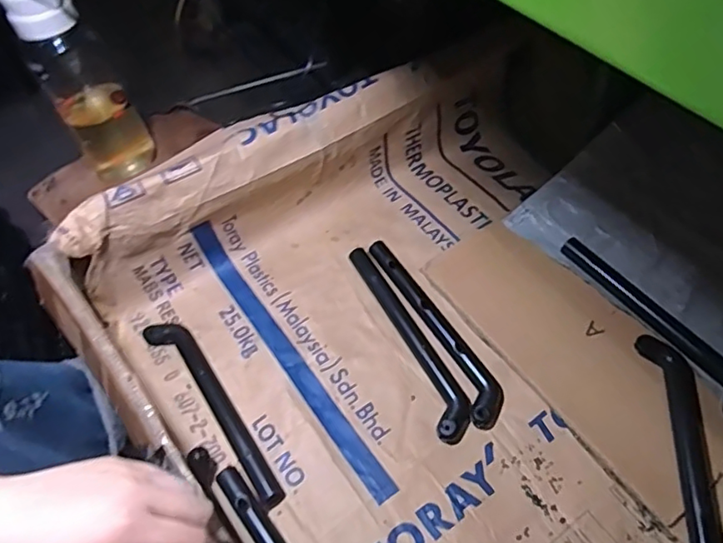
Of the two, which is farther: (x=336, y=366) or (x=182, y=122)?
(x=182, y=122)

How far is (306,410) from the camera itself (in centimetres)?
58.6

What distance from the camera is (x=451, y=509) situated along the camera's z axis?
527mm

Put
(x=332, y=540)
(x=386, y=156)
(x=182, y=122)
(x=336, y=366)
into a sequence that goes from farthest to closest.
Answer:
(x=182, y=122)
(x=386, y=156)
(x=336, y=366)
(x=332, y=540)

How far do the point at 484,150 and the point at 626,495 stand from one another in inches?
18.57

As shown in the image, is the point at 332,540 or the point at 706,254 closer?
the point at 332,540

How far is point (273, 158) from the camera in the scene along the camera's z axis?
63.8 centimetres

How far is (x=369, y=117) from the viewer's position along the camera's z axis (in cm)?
66.4

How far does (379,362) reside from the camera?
0.610 m

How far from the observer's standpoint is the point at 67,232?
0.567 m

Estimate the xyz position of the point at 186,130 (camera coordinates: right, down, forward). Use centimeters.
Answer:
(-25.4, -20.5, 82.0)

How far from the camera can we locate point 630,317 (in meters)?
0.596

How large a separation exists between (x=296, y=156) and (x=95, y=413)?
346 mm

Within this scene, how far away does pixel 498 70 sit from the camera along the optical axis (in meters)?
0.716

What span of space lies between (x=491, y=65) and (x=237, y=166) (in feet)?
1.119

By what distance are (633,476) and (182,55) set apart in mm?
1325

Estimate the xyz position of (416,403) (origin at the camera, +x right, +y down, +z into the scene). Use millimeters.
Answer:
(57, 138, 585)

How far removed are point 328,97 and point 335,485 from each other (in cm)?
42.0

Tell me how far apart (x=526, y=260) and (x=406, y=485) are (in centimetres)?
29.0

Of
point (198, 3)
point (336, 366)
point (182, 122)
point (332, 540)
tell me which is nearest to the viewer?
point (332, 540)

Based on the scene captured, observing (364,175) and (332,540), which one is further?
(364,175)

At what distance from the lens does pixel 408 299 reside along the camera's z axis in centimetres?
63.8

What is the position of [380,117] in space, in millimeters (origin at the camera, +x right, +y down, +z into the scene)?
(23, -183, 669)
